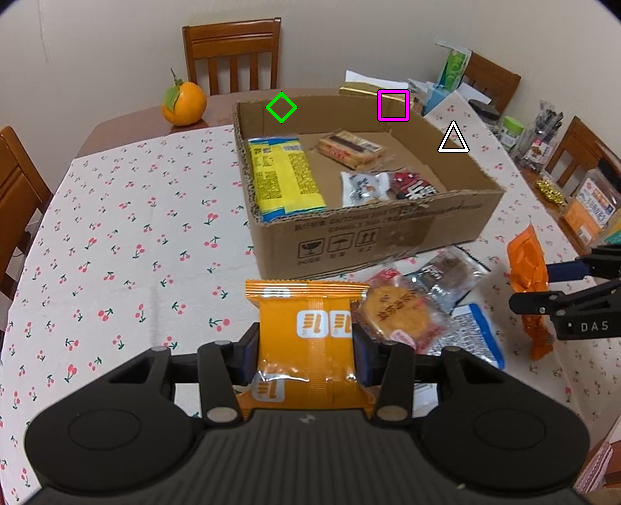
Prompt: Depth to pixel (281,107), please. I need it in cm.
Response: 35.8 centimetres

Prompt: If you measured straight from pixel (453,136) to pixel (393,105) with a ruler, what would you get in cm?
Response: 17.2 centimetres

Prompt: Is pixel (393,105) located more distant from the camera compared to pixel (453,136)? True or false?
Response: False

